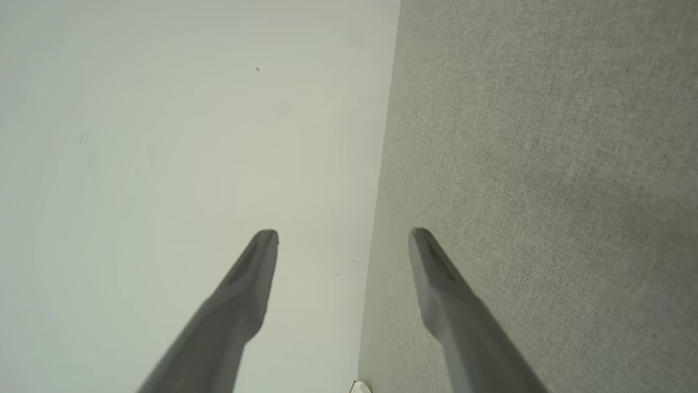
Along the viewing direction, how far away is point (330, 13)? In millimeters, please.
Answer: 573 mm
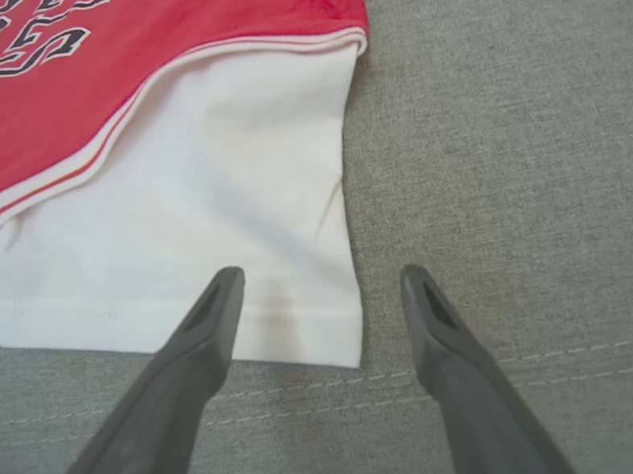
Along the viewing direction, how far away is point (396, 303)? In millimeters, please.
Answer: 115 mm
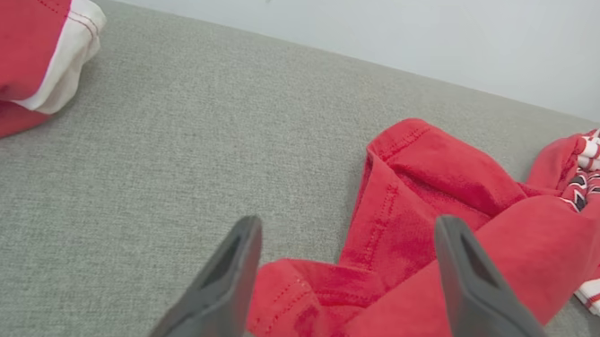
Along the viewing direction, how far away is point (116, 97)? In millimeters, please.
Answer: 268 mm
